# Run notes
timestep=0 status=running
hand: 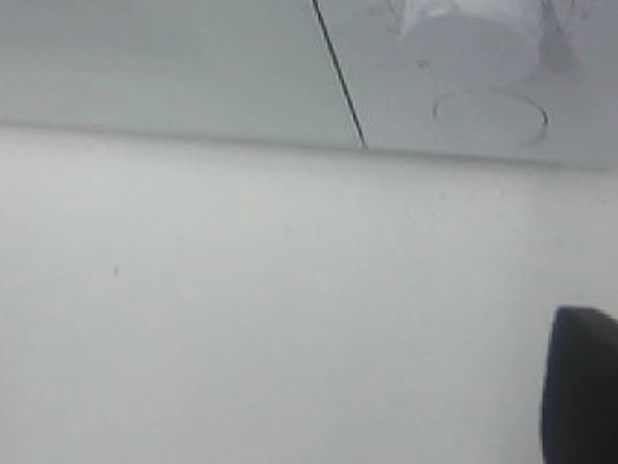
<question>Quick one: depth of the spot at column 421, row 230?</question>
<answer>349 mm</answer>
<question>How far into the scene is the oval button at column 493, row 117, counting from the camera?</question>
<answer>289 mm</answer>
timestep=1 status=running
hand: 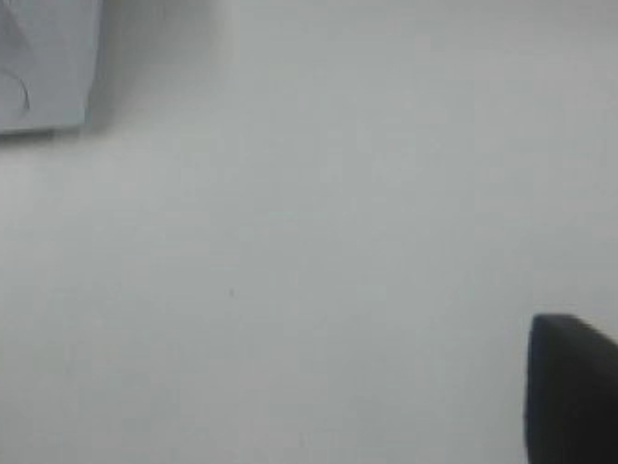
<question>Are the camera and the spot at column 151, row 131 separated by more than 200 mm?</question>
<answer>yes</answer>
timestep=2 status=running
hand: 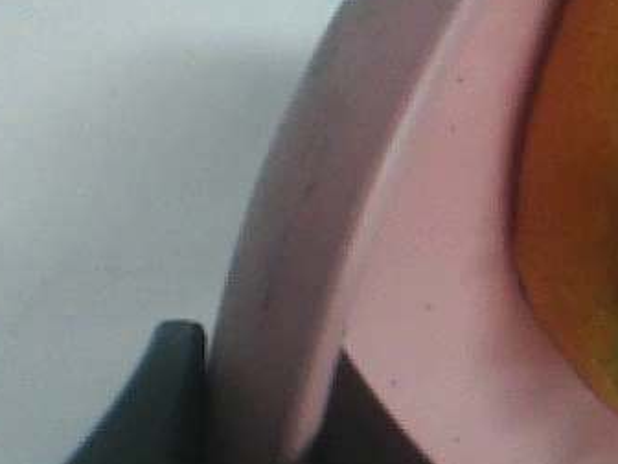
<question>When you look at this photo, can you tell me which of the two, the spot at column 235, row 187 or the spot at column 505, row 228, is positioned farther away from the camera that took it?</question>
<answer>the spot at column 235, row 187</answer>
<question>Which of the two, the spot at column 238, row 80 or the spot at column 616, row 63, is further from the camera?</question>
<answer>the spot at column 238, row 80</answer>
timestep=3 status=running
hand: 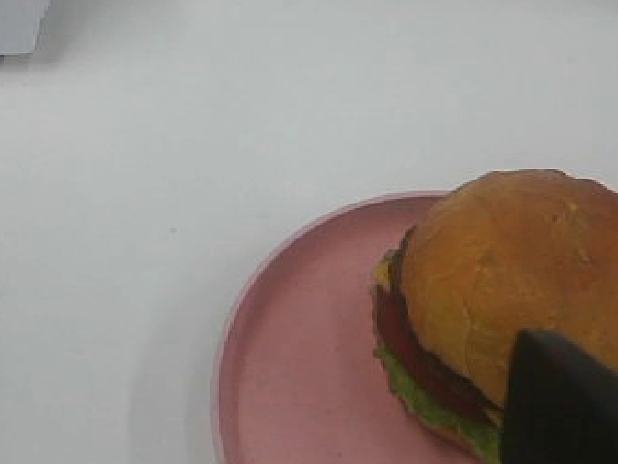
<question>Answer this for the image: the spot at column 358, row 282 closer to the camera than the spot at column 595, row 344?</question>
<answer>no</answer>
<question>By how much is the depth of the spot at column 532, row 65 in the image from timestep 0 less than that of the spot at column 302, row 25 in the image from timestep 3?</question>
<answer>316 mm</answer>
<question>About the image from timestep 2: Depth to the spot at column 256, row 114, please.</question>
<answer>325 mm</answer>
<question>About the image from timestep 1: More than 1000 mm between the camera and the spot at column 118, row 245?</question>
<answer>no</answer>
